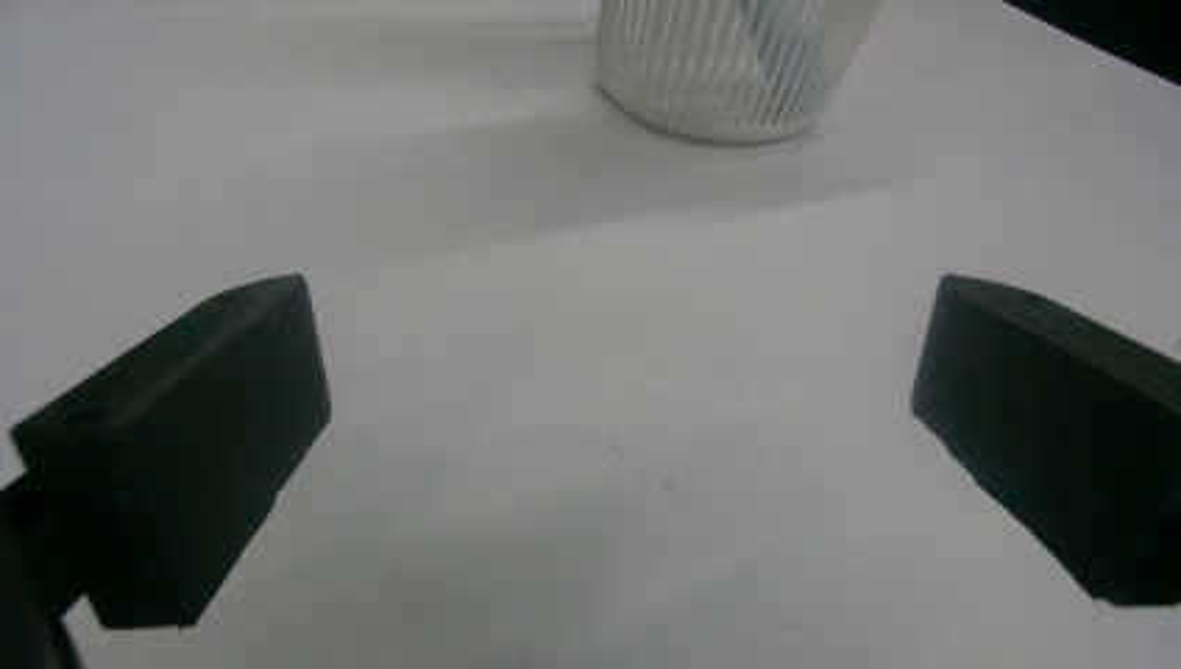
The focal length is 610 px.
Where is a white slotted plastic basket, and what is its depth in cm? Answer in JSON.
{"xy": [720, 68], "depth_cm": 26.1}
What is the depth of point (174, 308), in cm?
17.2
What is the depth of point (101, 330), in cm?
16.2
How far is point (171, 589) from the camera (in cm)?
5.8
